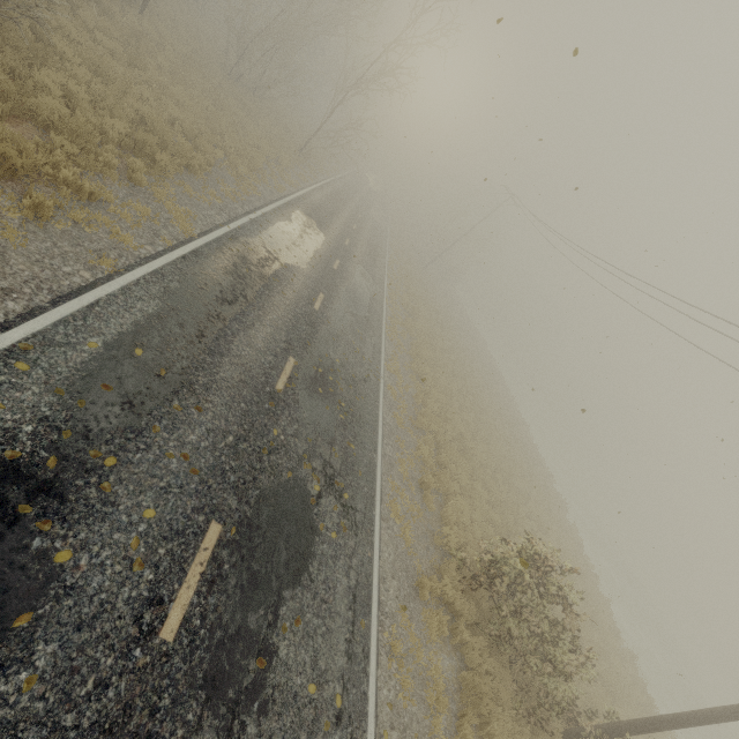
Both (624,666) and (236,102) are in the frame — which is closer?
(624,666)

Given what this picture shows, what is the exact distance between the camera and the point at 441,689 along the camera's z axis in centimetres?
722

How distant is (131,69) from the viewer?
12.3 m

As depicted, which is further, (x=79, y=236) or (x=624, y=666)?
(x=624, y=666)

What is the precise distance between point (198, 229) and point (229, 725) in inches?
413

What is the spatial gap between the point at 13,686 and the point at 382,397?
10.7 metres

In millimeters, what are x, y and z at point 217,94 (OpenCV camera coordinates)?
(-7346, -13322, 17875)

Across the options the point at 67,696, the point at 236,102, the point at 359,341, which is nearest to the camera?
the point at 67,696

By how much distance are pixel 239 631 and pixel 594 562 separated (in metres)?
29.9

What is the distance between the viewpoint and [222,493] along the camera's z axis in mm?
5801

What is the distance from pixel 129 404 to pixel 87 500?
5.07 ft

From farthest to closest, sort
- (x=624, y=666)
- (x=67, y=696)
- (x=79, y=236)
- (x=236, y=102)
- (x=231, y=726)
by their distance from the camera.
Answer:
1. (x=236, y=102)
2. (x=624, y=666)
3. (x=79, y=236)
4. (x=231, y=726)
5. (x=67, y=696)

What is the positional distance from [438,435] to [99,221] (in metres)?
12.8

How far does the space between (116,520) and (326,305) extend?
1015 cm

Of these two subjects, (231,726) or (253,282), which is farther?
(253,282)

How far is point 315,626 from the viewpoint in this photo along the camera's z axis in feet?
19.0

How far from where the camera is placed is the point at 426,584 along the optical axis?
864cm

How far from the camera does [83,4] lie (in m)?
12.3

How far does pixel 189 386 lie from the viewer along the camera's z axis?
21.5ft

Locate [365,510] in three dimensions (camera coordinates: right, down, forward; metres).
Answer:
(-0.09, 3.26, 8.52)
